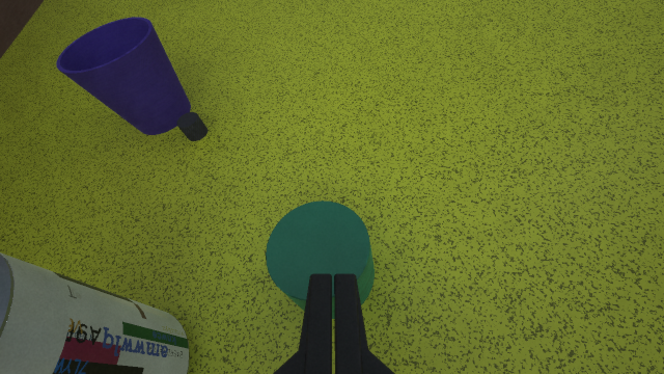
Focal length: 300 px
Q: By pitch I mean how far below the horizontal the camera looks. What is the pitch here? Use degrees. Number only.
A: 54
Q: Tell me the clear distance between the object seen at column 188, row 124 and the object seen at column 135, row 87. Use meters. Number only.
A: 0.018
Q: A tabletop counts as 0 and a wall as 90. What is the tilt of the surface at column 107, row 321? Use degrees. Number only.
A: 90
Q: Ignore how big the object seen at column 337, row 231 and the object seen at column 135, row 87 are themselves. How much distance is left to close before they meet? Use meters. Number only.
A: 0.191
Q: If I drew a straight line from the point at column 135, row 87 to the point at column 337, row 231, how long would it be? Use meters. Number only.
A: 0.224
